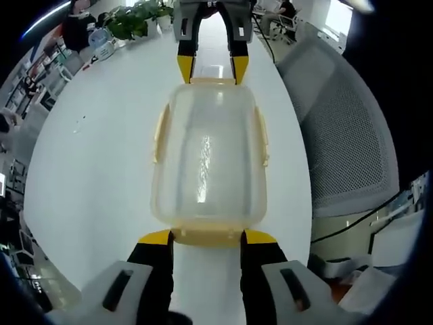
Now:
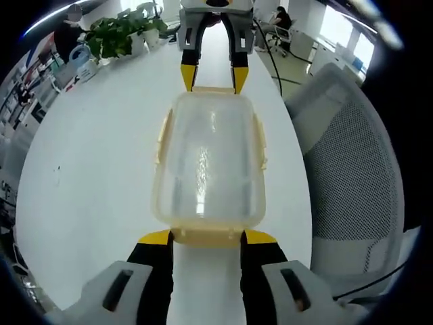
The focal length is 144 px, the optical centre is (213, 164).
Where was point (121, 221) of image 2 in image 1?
[142, 137]
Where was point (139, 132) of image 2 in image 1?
[161, 82]
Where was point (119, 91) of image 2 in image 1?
[140, 61]
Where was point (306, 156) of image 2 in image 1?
[295, 101]
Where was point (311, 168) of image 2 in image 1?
[299, 109]
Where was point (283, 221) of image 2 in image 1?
[276, 133]
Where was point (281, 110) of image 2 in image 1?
[272, 69]
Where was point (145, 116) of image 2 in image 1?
[166, 73]
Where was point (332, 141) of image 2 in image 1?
[313, 86]
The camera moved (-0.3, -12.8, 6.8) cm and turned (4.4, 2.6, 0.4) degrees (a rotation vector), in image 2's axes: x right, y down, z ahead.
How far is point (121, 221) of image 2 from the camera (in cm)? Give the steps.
Same point in image 1: (142, 137)
Lens distortion: too large to triangulate
Depth by eye ≈ 19.0 cm
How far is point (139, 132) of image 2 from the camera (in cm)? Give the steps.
Same point in image 1: (161, 82)
Lens distortion: too large to triangulate
Depth by eye ≈ 26.4 cm
